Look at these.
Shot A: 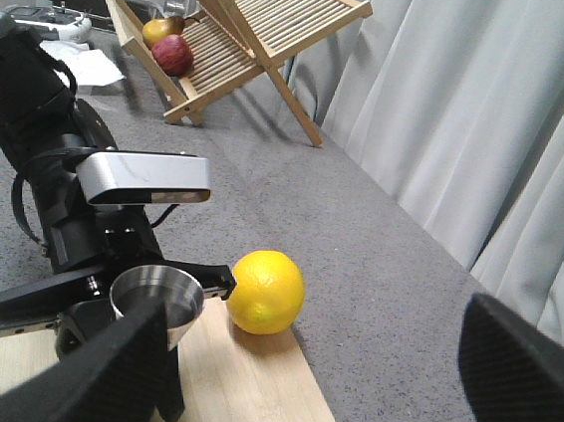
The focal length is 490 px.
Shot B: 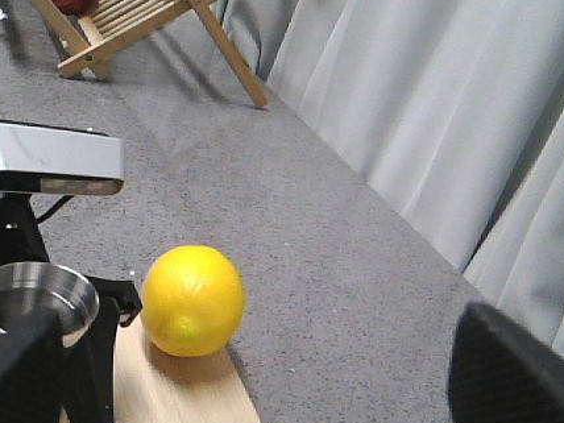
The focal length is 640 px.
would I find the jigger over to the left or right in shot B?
Left.
